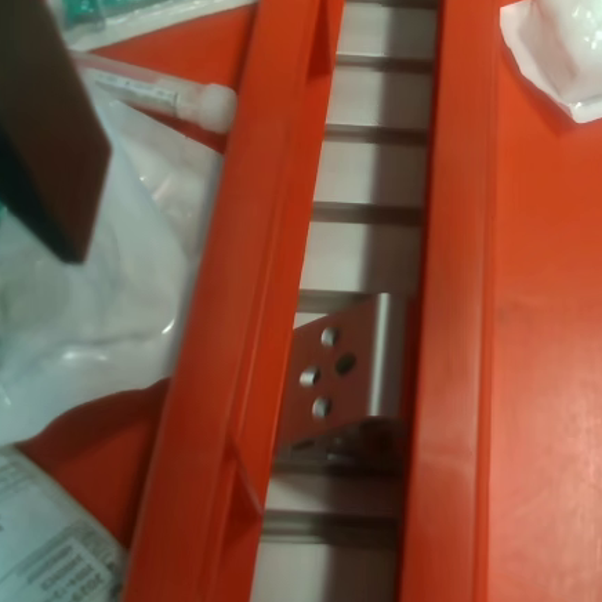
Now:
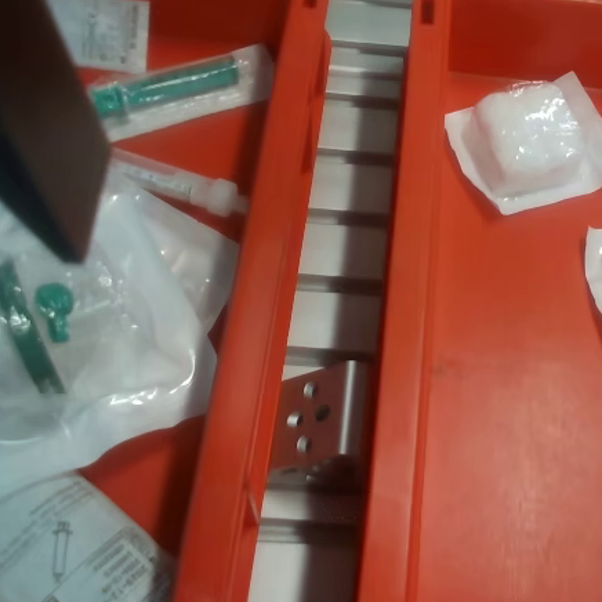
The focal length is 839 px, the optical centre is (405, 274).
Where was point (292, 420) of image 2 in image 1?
[306, 378]
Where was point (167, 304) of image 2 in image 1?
[142, 232]
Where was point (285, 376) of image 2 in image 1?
[297, 322]
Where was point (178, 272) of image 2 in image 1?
[162, 200]
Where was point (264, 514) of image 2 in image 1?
[270, 504]
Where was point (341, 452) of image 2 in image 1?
[372, 413]
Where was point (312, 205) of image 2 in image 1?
[331, 119]
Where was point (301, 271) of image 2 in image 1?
[319, 197]
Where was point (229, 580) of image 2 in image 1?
[202, 592]
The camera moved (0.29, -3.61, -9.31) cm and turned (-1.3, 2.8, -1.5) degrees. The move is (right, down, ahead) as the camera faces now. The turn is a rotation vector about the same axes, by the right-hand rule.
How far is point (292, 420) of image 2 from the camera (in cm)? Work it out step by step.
Match in image 1: (306, 378)
Lens distortion: small
Without the rotation = (306, 378) rotated by (1.3, -2.8, 1.5) degrees = (262, 356)
Parallax in y = 356 - 420 = -64 px
Pixels from centre = 356 - 274 = 82 px
Depth = (focal length * move down - pixels from centre * move ahead) / parallax = (839 * (-3.61) - 82 * (-9.31)) / (-64) = (-3028.79 - (-763.42)) / (-64) = -2265.37 / (-64) = 35.4 cm
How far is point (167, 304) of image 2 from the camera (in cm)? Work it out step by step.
Match in image 1: (142, 232)
Lens distortion: small
Without the rotation = (142, 232) rotated by (1.3, -2.8, 1.5) degrees = (97, 204)
Parallax in y = 204 - 304 = -100 px
Pixels from centre = 204 - 274 = -70 px
Depth = (focal length * move down - pixels from centre * move ahead) / parallax = (839 * (-3.61) - (-70) * (-9.31)) / (-100) = (-3028.79 - 651.7) / (-100) = -3680.49 / (-100) = 36.8 cm
